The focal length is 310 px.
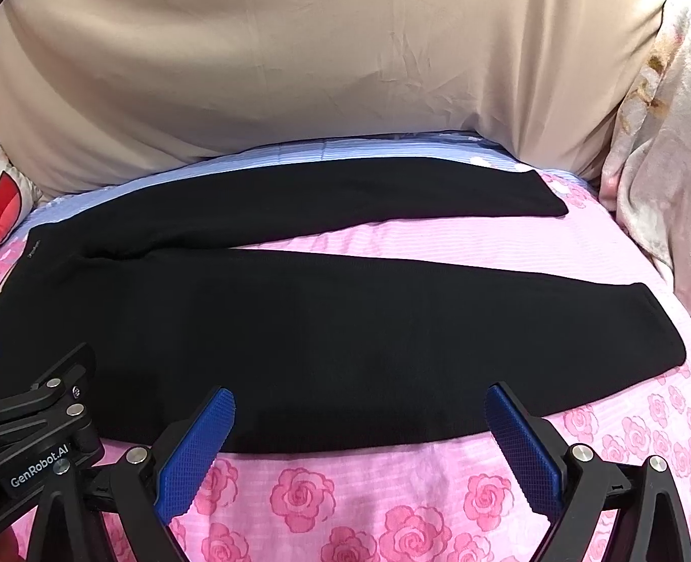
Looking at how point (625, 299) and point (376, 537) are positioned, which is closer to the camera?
point (376, 537)

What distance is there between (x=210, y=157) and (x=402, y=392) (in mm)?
491

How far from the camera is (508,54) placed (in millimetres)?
326

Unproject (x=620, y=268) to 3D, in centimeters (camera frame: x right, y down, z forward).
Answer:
(35.1, -2.3, 28.5)

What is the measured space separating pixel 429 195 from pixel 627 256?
30.5 cm

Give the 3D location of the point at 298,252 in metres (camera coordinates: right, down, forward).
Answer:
(-0.042, -0.025, 0.274)

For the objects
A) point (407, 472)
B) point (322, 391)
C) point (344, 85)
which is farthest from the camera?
point (344, 85)

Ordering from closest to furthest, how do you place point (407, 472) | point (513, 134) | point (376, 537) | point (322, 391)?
1. point (376, 537)
2. point (407, 472)
3. point (322, 391)
4. point (513, 134)

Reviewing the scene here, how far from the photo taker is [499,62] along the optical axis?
0.341m

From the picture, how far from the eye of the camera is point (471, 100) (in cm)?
40.3

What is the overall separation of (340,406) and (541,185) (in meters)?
0.433

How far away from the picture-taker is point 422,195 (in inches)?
13.86

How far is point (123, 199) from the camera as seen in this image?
1.248 ft

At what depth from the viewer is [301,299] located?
0.235 metres

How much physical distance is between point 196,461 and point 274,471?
0.090m

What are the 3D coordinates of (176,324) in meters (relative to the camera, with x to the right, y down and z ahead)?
(-0.133, 0.032, 0.217)

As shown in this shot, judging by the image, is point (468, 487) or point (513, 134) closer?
point (468, 487)

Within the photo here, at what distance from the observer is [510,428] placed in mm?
83

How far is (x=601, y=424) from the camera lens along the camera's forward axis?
0.153 meters

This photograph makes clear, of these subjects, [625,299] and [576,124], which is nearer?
[625,299]

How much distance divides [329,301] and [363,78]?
0.312m

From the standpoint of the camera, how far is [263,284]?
246 mm

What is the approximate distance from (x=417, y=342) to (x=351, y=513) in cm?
12.1
